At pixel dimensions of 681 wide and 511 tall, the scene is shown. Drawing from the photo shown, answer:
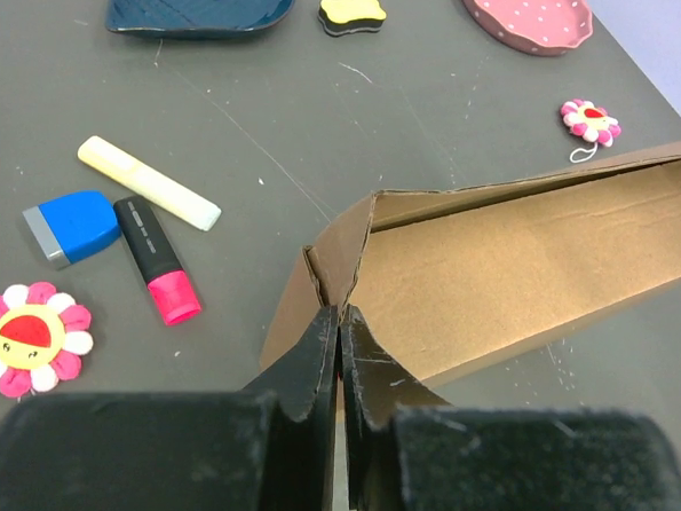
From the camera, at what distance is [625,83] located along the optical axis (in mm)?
605

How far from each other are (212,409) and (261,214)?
0.35m

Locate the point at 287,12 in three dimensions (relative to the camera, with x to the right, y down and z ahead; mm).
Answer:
(-52, -241, 442)

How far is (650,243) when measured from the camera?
21.5 centimetres

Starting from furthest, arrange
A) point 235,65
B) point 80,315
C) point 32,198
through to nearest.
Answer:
point 235,65 > point 32,198 > point 80,315

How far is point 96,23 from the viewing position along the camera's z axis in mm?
413

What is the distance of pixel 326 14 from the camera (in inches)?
18.78

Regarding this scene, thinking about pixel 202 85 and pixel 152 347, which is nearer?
pixel 152 347

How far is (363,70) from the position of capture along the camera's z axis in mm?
480

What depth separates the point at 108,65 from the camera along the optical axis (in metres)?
0.40

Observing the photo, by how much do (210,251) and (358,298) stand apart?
0.703 ft

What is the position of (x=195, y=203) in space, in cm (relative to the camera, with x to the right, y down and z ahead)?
(-11.4, -4.1, 34.8)

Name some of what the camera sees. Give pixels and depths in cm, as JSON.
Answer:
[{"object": "marker", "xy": [157, 259], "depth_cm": 31.8}]

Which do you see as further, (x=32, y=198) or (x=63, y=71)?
(x=63, y=71)

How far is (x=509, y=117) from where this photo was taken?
51.1 cm

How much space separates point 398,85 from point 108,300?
0.36 meters

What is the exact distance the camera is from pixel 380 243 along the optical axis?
0.576ft

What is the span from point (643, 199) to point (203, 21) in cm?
40.9
